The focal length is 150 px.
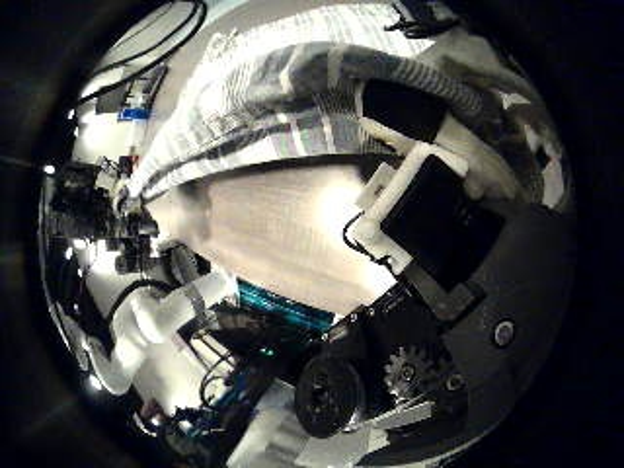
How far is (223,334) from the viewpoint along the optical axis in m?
0.378

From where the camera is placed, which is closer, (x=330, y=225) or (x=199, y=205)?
(x=330, y=225)

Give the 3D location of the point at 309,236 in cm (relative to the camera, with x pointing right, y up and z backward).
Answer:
(0.3, -1.0, -21.2)

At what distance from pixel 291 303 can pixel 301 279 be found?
0.197 metres

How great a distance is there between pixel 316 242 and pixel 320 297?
0.096 m

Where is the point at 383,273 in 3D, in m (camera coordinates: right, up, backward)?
(0.105, -0.060, -0.183)

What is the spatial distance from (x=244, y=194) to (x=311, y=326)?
1.258 feet

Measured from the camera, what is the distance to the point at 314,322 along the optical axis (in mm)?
366

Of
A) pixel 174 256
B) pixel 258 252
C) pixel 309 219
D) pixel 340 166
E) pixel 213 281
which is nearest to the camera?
pixel 340 166

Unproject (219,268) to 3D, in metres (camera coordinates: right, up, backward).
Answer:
(-0.301, -0.131, -0.451)

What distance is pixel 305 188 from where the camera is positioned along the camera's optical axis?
198 mm

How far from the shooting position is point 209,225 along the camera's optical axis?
30.3 cm

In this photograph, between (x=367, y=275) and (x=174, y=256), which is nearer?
(x=367, y=275)

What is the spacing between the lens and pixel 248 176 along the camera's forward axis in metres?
0.230

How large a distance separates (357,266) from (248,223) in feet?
0.637

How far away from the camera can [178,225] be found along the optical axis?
0.378 meters

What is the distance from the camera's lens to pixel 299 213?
21.0 cm

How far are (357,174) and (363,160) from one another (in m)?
0.018

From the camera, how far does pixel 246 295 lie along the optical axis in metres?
0.446

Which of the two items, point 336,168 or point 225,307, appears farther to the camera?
point 225,307

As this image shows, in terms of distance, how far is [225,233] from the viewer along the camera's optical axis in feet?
0.932

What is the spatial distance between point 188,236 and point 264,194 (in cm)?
32.8

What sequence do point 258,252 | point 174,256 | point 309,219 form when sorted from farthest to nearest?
point 174,256
point 258,252
point 309,219
